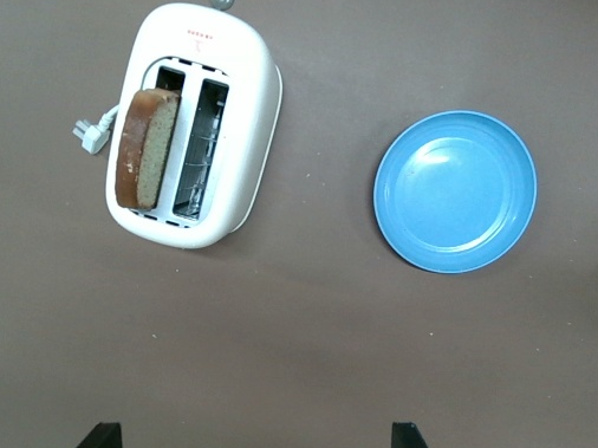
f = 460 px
What's the move from fingertips to the slice near (150, 117), per gripper axis in centimeters? Just the number. Positive means right and down and forward.

(-9.8, -15.6, 20.9)

From the end effector's own viewpoint, up or down to point at the toaster near (197, 52)?

up

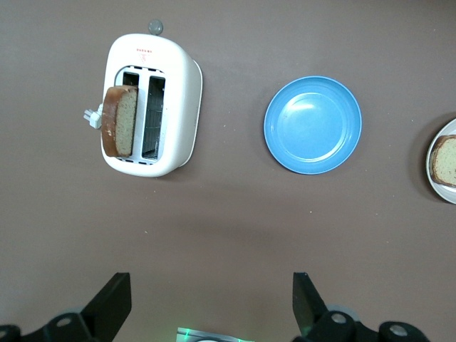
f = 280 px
What's the move from fingertips to the slice near (119, 105), per gripper axis in centimeters? Just the number. Use signs: + is right and down and forward.

(-14.2, -13.7, 22.4)

